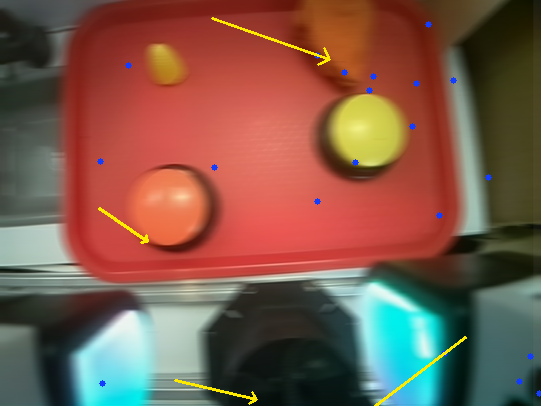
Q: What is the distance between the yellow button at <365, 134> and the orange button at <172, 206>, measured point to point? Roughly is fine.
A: Around 188mm, point to point.
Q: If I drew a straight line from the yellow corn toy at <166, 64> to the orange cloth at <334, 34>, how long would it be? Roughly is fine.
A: Somewhere around 169mm.
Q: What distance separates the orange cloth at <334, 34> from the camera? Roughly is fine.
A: About 262mm from the camera.
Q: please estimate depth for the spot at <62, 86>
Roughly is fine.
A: It's roughly 295mm from the lens.
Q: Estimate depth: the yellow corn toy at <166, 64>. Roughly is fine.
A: I'd estimate 275mm.
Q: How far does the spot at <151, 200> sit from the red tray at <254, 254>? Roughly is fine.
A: Around 112mm.
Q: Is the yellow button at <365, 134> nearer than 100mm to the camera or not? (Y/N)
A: N
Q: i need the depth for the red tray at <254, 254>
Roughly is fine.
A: I'd estimate 285mm.
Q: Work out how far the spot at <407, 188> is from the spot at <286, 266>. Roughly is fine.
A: 153mm
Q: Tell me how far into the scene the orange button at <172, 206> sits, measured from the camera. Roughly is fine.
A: It's roughly 249mm from the lens.
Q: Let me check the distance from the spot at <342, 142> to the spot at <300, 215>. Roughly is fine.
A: Around 82mm, point to point.
